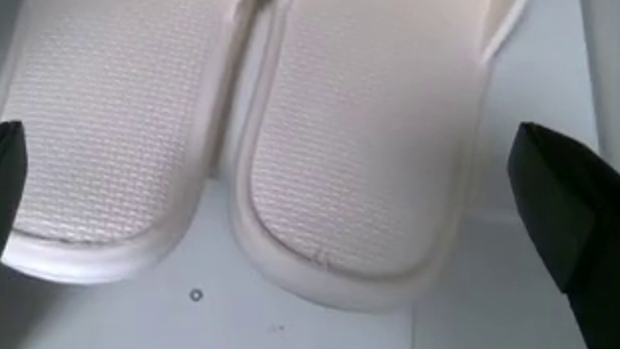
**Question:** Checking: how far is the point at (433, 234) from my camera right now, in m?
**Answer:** Around 0.171m.

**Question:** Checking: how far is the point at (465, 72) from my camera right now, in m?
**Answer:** Around 0.190m.

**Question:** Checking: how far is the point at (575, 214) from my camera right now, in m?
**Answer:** Around 0.106m.

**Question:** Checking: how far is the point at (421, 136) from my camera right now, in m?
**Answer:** Around 0.179m.

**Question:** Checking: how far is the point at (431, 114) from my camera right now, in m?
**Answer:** Around 0.182m.

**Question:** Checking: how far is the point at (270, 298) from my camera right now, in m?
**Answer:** Around 0.381m.

